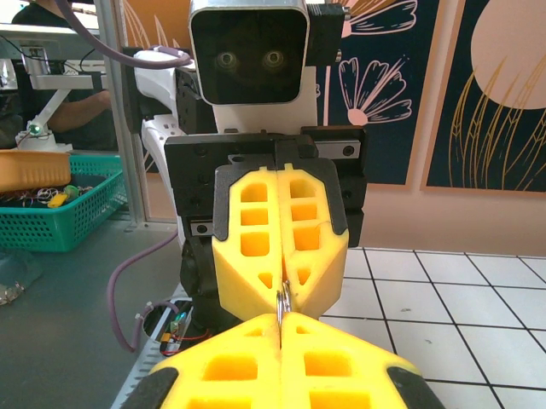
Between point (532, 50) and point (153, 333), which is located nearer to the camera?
point (153, 333)

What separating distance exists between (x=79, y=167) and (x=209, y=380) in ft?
3.13

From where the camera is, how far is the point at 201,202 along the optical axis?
0.569 feet

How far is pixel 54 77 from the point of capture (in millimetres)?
733

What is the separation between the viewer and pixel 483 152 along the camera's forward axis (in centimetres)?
66.0

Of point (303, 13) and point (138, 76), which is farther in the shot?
point (138, 76)

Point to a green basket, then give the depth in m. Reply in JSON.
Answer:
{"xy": [59, 212], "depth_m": 0.589}

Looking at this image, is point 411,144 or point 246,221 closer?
point 246,221

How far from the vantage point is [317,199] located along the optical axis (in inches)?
5.27

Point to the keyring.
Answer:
(283, 298)

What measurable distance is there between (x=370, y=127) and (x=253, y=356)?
650 millimetres

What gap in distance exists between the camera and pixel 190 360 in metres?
0.07

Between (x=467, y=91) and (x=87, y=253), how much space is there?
778 millimetres

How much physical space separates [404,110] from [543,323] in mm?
414

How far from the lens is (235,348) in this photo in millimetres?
72

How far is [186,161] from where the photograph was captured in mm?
158

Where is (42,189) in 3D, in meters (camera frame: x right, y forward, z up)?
(-0.453, 0.655, 0.036)

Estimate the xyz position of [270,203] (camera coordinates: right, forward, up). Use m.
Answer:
(-0.001, 0.132, 0.002)

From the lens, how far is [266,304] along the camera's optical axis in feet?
0.35
